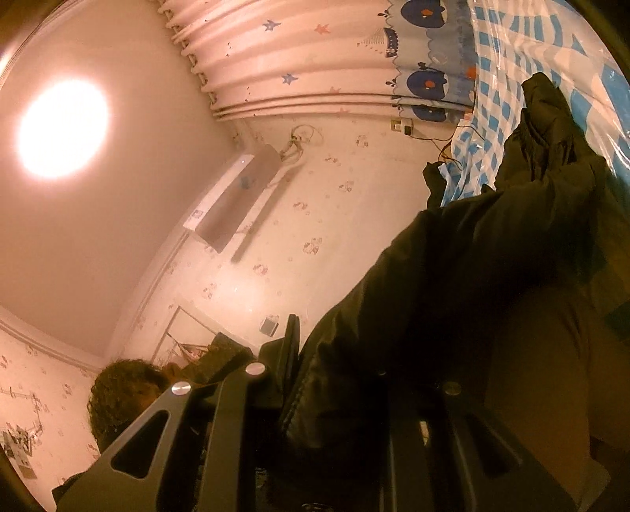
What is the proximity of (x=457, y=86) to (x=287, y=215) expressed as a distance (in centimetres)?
134.7

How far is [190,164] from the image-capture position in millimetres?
1749

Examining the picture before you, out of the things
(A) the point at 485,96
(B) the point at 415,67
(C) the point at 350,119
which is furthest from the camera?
(C) the point at 350,119

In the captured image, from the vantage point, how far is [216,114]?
1736mm

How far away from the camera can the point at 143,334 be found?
142.6cm

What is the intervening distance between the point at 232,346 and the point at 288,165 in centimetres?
147.1

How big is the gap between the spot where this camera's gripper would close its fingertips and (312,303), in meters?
1.14

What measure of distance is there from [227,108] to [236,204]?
0.97m

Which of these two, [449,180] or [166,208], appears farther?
[166,208]

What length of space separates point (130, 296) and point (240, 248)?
3.590ft

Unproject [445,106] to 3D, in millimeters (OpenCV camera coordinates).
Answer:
(693, -851, 965)

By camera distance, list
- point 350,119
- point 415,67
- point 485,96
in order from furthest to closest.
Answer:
point 350,119
point 415,67
point 485,96

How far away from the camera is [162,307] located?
150.2 centimetres

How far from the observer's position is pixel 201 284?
1.51 meters

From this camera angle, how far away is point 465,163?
856 mm

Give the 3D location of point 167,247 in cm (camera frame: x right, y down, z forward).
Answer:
(-124.0, -13.8, 172.9)

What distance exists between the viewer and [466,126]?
2.810 feet

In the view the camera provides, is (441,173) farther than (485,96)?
Yes

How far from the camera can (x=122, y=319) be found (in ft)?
4.82

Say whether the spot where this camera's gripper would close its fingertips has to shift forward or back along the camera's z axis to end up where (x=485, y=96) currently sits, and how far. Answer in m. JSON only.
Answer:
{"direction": "forward", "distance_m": 0.469}

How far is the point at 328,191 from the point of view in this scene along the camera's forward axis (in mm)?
1634

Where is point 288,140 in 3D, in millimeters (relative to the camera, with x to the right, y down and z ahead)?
(-254, -1092, 1930)

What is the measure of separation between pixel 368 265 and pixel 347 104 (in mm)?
1033

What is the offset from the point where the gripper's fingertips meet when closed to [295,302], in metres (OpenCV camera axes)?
(-0.117, 0.169, 1.153)

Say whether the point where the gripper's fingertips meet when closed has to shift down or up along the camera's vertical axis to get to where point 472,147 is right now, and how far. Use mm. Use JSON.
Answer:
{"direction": "up", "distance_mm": 559}

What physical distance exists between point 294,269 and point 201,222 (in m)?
0.68

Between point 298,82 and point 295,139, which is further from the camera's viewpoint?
point 295,139
